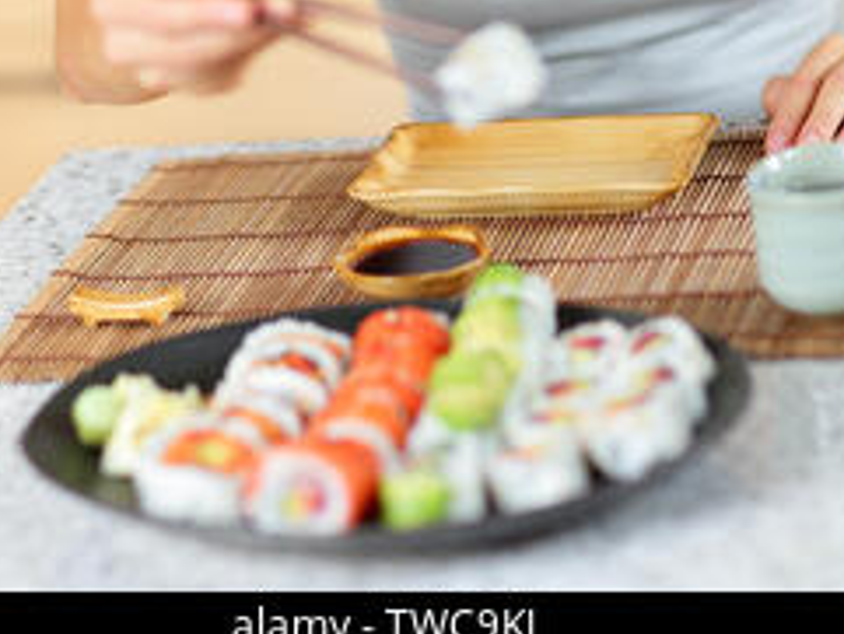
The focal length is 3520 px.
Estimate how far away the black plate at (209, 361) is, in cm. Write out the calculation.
Endpoints: (24, 430), (730, 430)
True span ≈ 24.9 cm
Apparent span = 730 - 24 = 706 px
Depth = focal length × true span / apparent span = 3520 × 24.9 / 706 = 124.1 cm
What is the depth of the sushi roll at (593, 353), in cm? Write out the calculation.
Endpoints: (550, 349), (625, 348)
True span ≈ 2.7 cm
Apparent span = √((625 - 550)² + (349 - 348)²) = 75 px
Depth = focal length × true span / apparent span = 3520 × 2.7 / 75 = 126.7 cm
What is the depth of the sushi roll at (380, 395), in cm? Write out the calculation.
Endpoints: (332, 392), (420, 409)
True span ≈ 3.1 cm
Apparent span = √((420 - 332)² + (409 - 392)²) = 90 px
Depth = focal length × true span / apparent span = 3520 × 3.1 / 90 = 121.2 cm
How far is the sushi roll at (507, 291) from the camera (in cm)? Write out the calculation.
Endpoints: (467, 291), (556, 312)
True span ≈ 3.4 cm
Apparent span = √((556 - 467)² + (312 - 291)²) = 91 px
Depth = focal length × true span / apparent span = 3520 × 3.4 / 91 = 131.5 cm
